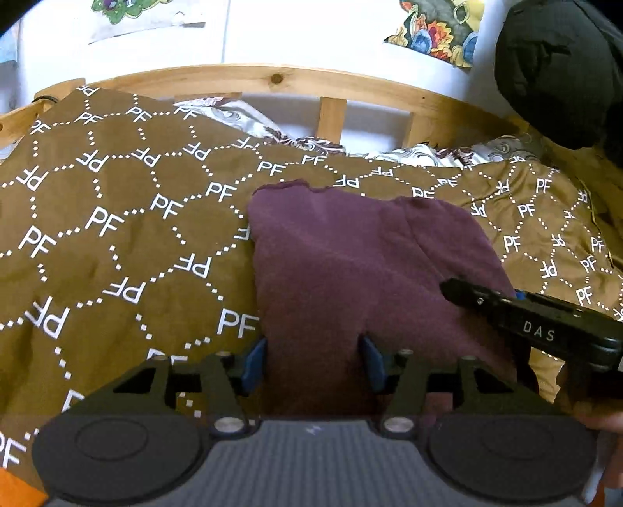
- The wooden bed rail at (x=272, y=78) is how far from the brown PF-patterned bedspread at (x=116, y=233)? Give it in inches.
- Roughly 14.0 in.
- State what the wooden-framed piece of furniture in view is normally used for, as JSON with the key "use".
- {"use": "sleeping"}
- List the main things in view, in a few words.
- Maroon cloth, brown patterned bedspread, wooden headboard, wall pictures, black gripper
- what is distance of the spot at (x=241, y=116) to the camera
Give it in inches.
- Roughly 16.0 in.
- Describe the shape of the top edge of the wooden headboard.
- The top edge of the headboard is a long, gentle curve.
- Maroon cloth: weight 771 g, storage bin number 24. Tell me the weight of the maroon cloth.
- The maroon cloth weighs 771 g.
